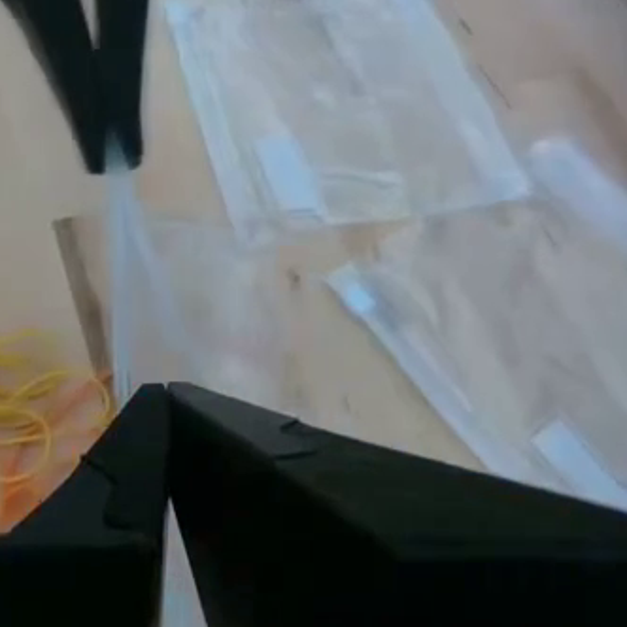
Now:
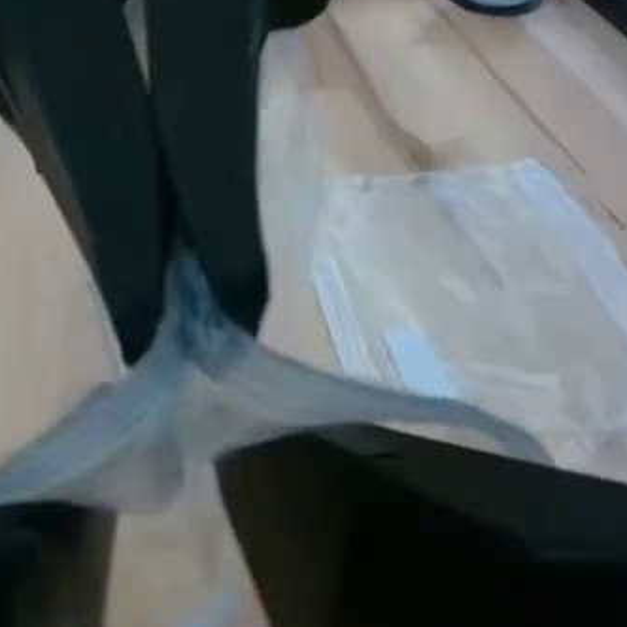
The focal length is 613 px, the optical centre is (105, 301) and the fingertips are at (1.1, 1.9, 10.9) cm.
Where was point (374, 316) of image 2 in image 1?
[246, 126]
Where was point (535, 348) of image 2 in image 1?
[385, 149]
